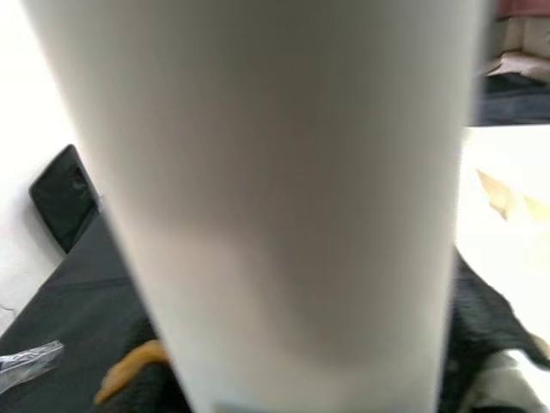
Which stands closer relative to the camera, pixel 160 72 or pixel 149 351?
pixel 160 72

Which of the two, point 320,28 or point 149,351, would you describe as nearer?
point 320,28

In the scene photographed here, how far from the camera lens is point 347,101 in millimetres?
44

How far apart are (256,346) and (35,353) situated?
13.65 inches

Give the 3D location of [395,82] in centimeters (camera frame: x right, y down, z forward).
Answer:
(1.5, -1.5, 4.4)

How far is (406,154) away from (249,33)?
0.085ft

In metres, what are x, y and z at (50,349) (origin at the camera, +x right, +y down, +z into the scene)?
(-0.203, 0.135, 0.315)

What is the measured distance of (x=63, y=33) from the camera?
42mm

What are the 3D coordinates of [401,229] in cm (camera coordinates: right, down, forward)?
(1.9, 0.4, 5.2)

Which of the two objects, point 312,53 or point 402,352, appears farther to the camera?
point 402,352

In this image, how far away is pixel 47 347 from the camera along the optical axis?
31.7 cm

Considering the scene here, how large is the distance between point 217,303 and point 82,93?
0.04 metres

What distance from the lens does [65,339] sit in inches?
12.74

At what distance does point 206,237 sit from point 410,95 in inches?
1.37

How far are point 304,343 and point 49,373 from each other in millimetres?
324

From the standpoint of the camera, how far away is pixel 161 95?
44 millimetres

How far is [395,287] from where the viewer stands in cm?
5.7

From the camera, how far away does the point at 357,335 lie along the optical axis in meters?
0.06

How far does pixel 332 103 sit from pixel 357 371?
0.05m

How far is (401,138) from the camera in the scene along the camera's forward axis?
1.84 inches

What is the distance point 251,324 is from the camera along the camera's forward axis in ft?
0.20
